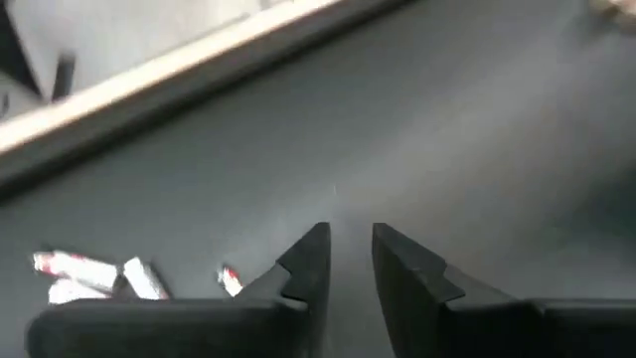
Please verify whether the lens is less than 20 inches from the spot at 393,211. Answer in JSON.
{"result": true}
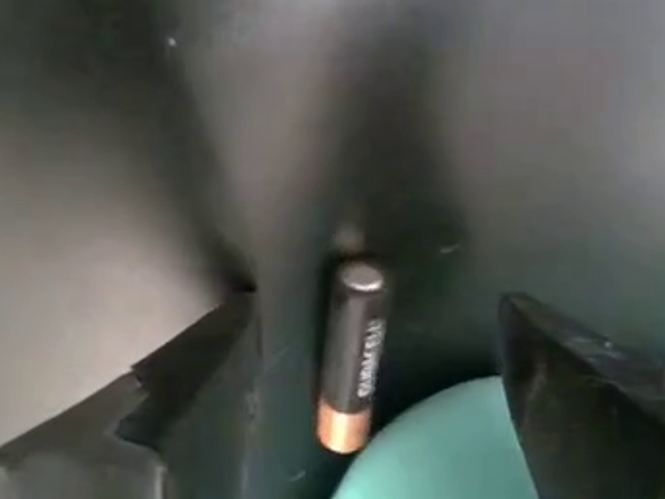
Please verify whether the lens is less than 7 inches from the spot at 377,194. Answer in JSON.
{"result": true}
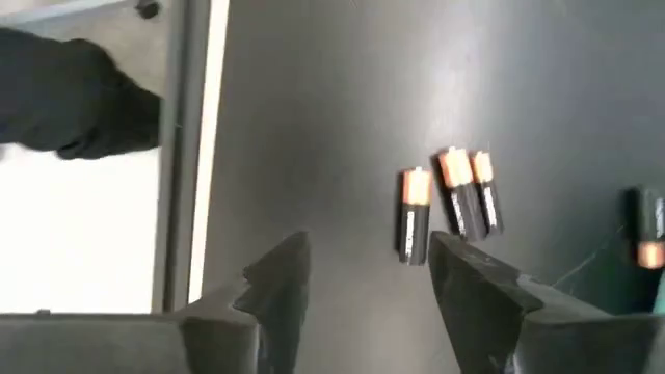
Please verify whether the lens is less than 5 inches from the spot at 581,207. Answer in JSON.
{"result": false}
